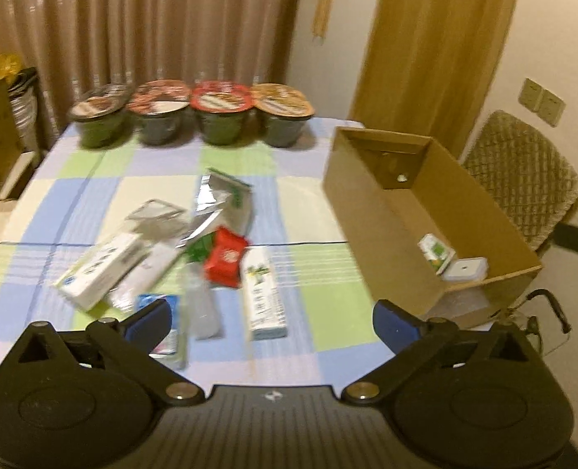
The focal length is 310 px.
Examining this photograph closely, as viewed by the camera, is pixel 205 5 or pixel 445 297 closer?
pixel 445 297

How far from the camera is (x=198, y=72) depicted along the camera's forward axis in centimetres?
140.2

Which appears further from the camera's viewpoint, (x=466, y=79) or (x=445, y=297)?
(x=466, y=79)

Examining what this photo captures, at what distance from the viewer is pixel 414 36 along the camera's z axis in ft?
2.208

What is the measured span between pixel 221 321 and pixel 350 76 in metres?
0.775

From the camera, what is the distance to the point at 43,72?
1.037 metres

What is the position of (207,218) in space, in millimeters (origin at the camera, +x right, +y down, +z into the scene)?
(-107, -21, 397)

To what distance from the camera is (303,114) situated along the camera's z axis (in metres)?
0.603

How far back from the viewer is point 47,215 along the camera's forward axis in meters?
0.404

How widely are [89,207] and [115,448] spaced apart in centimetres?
50.7

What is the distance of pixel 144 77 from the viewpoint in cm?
132.0

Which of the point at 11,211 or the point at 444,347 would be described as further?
the point at 11,211

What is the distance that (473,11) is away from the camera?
0.617m

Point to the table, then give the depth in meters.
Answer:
(320, 204), 0.544 meters

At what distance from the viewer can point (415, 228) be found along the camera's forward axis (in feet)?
1.765

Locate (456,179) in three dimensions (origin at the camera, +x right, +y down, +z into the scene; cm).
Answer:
(30.2, -9.7, 48.9)

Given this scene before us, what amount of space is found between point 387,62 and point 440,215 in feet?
1.550

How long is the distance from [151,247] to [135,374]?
368mm
